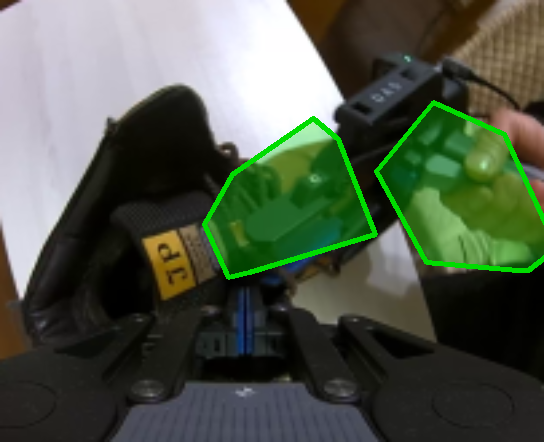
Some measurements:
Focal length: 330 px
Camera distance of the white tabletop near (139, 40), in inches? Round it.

About 15 inches

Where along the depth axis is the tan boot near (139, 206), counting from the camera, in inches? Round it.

About 6 inches

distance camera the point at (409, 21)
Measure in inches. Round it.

About 55 inches

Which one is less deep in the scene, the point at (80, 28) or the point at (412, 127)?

The point at (412, 127)

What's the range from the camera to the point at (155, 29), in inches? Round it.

About 15 inches

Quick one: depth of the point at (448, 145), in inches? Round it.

About 8 inches

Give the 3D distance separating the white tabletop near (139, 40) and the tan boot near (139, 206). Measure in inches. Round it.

About 14 inches

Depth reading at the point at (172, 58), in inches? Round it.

About 15 inches

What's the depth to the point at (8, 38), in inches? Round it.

About 13 inches

